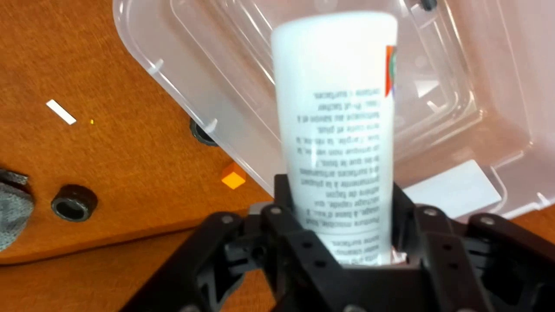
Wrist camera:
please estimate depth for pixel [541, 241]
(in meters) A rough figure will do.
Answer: 0.11 meters
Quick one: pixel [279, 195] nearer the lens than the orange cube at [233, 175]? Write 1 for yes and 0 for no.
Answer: 1
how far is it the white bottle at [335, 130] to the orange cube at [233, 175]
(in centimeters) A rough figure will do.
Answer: 39 centimeters
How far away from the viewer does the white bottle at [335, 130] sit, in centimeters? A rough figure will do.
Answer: 12 centimeters
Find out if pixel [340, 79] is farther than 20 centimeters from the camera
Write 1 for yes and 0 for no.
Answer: 0
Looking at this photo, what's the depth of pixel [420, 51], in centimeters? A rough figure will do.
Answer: 38 centimeters
